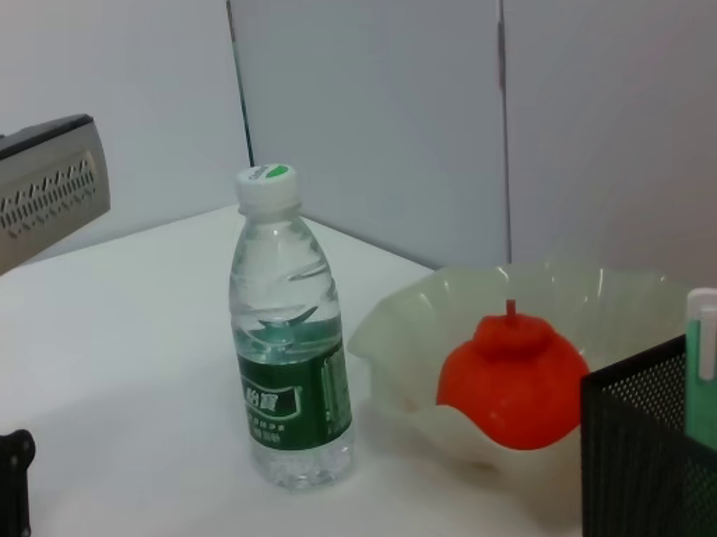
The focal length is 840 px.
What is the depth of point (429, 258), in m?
0.75
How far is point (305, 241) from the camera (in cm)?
44.1
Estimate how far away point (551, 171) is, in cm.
59.6
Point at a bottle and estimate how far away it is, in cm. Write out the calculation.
Pixel: (290, 350)
Edges: (269, 165), (304, 488)
Size in the image = sqrt((304 - 269)^2 + (488 - 165)^2) = 325 px
Actual size: about 18.2 cm
Depth = focal length * actual size / size in the image = 840 * 18.2 / 325 = 47.0 cm
